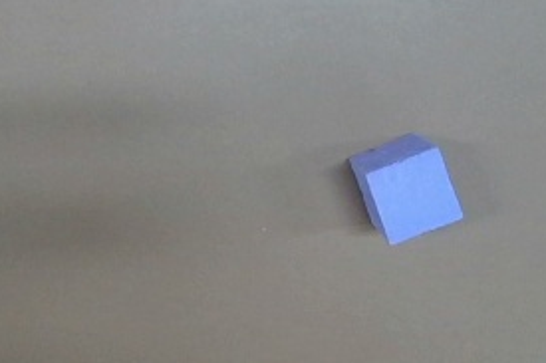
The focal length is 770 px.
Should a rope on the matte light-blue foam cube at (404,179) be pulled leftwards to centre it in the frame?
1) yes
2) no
1)
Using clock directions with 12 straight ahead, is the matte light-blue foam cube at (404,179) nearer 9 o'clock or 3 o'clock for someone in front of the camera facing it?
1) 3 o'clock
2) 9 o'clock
2)
